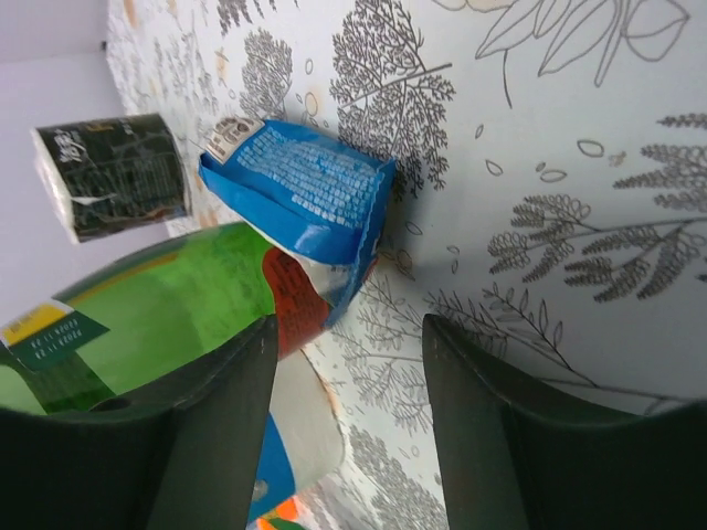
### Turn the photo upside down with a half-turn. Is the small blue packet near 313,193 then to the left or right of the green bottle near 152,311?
left

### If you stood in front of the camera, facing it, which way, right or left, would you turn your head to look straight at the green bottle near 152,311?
right

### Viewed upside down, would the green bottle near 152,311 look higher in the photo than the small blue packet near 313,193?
yes

